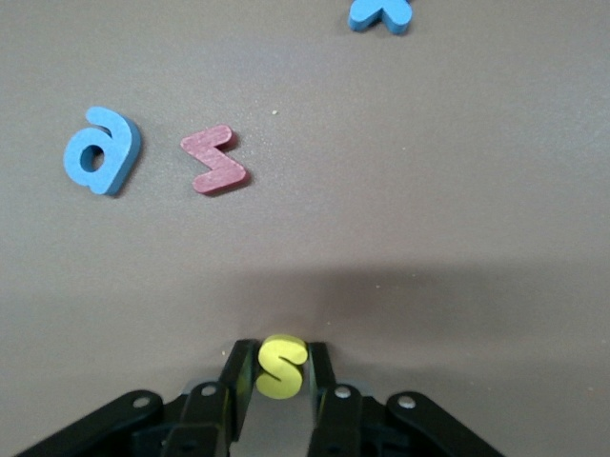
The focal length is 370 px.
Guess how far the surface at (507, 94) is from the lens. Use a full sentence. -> The camera depth at the surface at (507, 94) is 153mm.
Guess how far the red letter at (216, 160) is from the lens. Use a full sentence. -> Along the camera's viewing axis, the red letter at (216, 160) is 152mm out.
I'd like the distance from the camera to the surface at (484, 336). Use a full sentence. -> The camera is separated from the surface at (484, 336) by 156mm.
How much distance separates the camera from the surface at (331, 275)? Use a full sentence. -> The distance from the camera to the surface at (331, 275) is 158mm.
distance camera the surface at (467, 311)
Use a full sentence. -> From the look of it, the surface at (467, 311) is 156mm from the camera.
